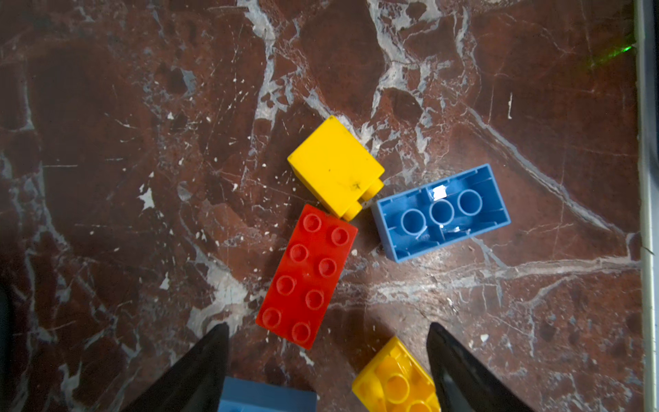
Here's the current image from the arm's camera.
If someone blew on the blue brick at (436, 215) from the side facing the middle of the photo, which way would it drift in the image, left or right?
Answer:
Right.
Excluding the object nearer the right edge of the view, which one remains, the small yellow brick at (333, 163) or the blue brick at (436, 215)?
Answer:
The small yellow brick.
